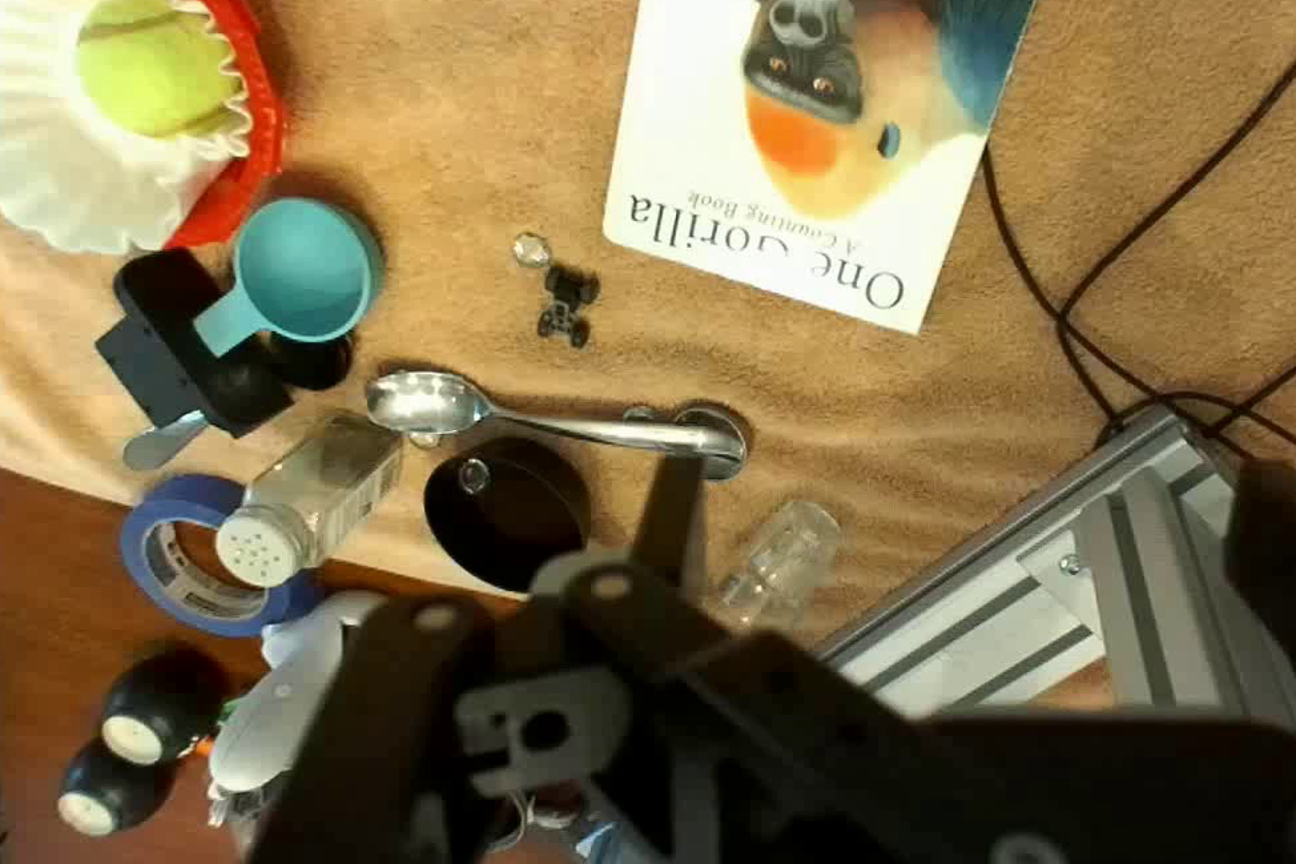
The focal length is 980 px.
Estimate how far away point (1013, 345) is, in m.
0.47
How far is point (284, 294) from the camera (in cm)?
49.5
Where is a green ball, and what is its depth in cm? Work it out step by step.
Position in the image: (148, 56)
Opposite edges: (76, 65), (221, 65)
Span in pixels = 221 - 76 = 145 px
Real span: about 5.8 cm
Distance from the camera = focal length * real span / span in pixels = 980 * 5.8 / 145 = 39.2 cm
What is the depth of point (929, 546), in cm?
52.4
